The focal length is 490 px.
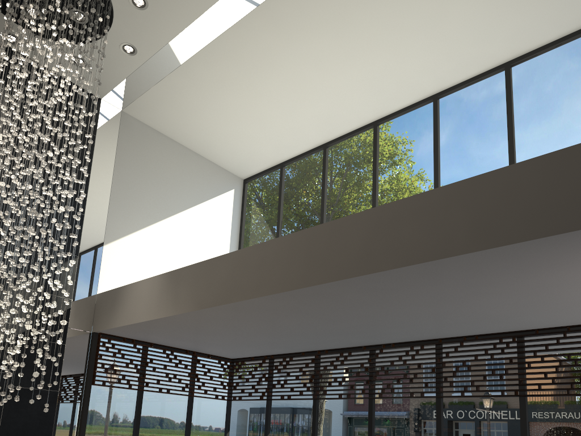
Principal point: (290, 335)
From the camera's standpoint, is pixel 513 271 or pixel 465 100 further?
pixel 465 100

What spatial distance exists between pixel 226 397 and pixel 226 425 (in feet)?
1.44

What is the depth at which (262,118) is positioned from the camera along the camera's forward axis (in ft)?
22.2

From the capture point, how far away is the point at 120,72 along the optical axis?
19.8 feet

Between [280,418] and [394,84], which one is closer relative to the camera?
[394,84]

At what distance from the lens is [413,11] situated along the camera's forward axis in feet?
16.3

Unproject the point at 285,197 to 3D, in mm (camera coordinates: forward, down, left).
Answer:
(7672, -2168, 85)

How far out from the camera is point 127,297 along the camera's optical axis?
5.68m

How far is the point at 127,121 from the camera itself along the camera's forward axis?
681cm

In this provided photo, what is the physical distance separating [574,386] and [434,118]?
362 centimetres

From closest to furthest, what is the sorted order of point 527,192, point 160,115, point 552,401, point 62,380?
1. point 527,192
2. point 552,401
3. point 62,380
4. point 160,115

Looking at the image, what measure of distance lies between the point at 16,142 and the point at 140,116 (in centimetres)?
181

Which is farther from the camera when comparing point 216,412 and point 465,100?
point 216,412

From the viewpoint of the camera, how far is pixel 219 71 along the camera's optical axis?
5929 mm

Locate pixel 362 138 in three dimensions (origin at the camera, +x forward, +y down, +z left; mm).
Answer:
(6832, -2754, -1002)

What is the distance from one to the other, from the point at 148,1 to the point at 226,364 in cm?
467

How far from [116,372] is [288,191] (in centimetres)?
377

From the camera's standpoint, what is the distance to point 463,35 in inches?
206

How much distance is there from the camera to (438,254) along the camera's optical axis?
3.12 meters

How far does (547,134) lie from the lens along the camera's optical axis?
5127 millimetres

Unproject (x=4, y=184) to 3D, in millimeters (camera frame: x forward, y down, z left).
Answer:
(4150, -1284, 2428)

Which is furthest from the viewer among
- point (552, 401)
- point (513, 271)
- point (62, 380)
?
point (62, 380)

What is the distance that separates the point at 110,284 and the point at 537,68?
561cm
